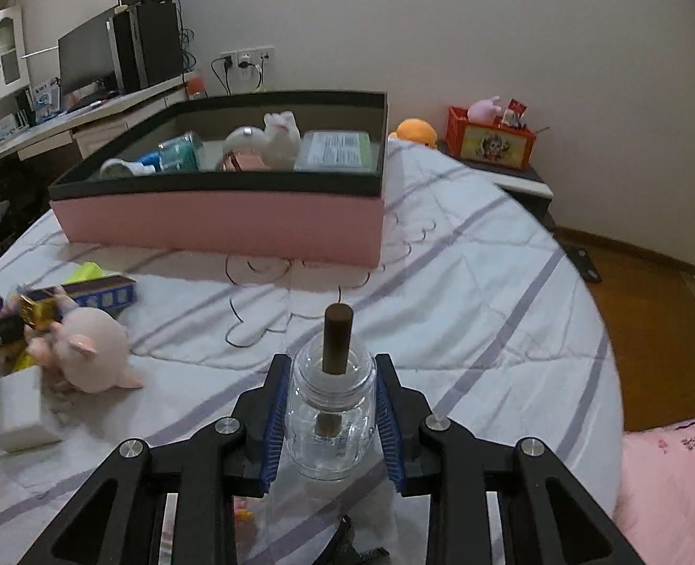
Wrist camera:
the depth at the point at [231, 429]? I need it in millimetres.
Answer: In this image, the depth of the point at [231, 429] is roughly 71 millimetres.
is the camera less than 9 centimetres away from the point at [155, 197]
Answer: Nope
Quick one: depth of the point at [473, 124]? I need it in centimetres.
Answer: The distance from the camera to the point at [473, 124] is 98.9 centimetres.
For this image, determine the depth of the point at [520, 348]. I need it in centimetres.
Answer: In camera coordinates, the point at [520, 348] has a depth of 14.5 centimetres.
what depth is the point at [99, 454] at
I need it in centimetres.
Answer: The point at [99, 454] sits 9.7 centimetres from the camera.
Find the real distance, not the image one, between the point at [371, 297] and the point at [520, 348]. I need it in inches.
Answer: Measured in 3D, the distance from the point at [371, 297] to the point at [520, 348] is 3.3 inches.
